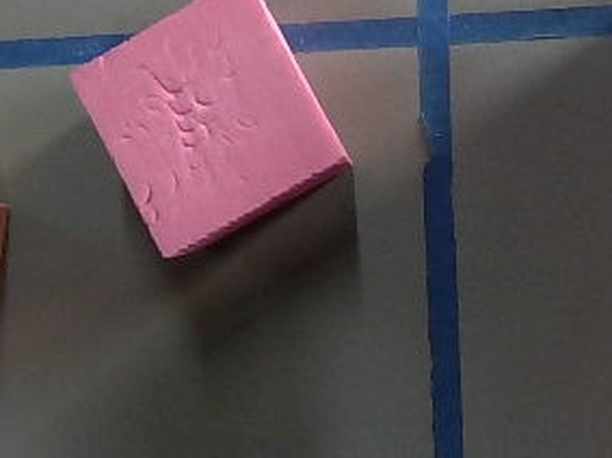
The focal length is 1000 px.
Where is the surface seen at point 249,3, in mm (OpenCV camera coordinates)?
(-16, -65, 283)

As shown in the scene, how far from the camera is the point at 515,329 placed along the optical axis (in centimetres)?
33.7

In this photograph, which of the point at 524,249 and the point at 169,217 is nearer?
the point at 169,217

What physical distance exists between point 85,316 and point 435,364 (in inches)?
4.79

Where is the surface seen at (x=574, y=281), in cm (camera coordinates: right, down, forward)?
(8.8, 1.7, 33.5)

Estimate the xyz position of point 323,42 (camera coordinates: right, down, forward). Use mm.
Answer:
(6, -64, 339)

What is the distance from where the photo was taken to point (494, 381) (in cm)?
33.8

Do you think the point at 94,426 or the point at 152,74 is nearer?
the point at 152,74

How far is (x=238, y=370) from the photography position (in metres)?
0.34

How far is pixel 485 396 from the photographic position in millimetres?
338

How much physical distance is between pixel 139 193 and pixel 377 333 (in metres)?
0.10

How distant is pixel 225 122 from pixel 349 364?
0.10 meters

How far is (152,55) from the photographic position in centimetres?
28.5

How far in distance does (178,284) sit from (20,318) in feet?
0.19

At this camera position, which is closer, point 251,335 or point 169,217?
point 169,217

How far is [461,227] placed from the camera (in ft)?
1.11

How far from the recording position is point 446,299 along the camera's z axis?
338 mm

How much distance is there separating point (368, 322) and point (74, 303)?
0.10 m

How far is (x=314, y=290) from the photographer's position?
0.34 metres

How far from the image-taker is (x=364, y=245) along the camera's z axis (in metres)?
0.34

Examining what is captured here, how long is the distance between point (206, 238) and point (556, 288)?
12.0cm
